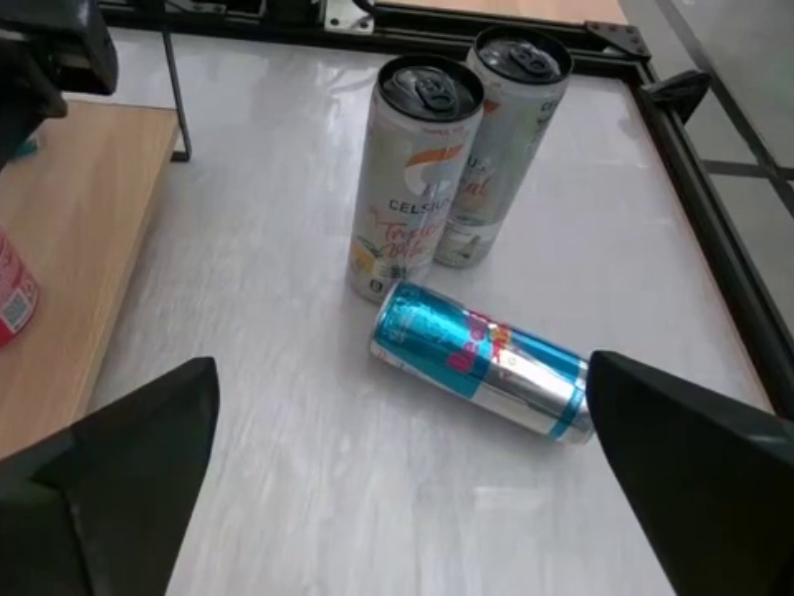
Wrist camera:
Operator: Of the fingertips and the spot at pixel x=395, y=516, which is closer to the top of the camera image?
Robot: The fingertips.
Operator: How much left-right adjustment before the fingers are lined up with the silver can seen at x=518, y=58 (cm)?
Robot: 8.0 centimetres right.
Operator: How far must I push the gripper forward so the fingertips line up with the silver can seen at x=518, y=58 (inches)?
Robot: 8.6 inches.
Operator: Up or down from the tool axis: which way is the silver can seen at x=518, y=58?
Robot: Up.
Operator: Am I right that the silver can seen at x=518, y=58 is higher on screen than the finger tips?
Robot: Yes.
